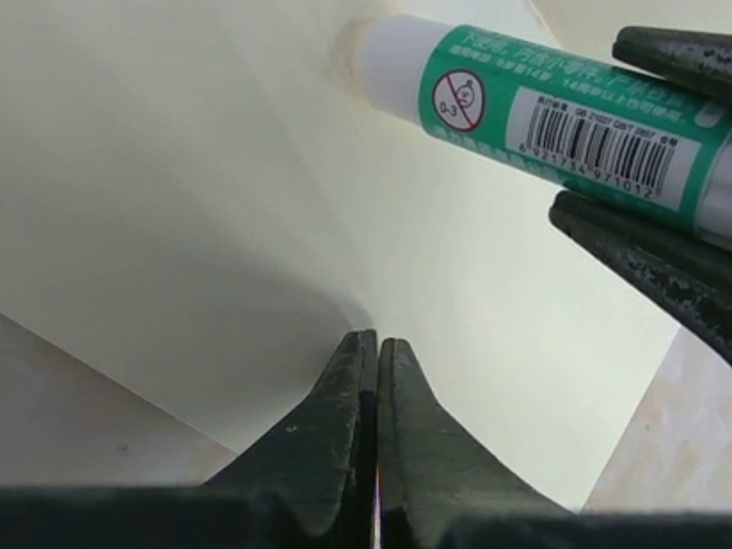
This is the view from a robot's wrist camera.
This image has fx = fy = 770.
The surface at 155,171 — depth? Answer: 4.8 inches
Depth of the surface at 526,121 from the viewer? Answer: 4.2 inches
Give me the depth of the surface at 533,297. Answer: 7.2 inches
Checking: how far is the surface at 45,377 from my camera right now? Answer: 4.7 inches
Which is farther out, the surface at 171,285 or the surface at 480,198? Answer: the surface at 480,198
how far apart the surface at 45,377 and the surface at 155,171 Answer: 1.4 inches
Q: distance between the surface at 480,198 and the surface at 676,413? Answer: 4.4 inches
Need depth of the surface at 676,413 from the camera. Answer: 9.2 inches
